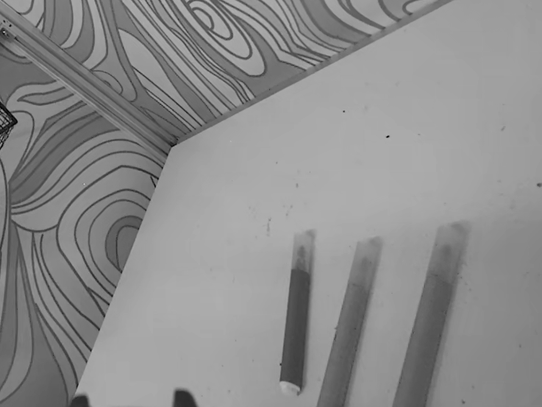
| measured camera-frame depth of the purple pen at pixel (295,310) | 45.1cm |
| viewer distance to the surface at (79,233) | 77.0cm |
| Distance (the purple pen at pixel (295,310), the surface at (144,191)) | 49.5cm |
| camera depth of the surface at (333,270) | 46.0cm |
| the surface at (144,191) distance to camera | 87.0cm |
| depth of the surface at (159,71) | 77.3cm |
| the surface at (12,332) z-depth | 67.4cm |
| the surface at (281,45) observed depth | 67.5cm |
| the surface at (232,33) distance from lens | 67.7cm |
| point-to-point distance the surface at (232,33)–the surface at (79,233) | 38.5cm |
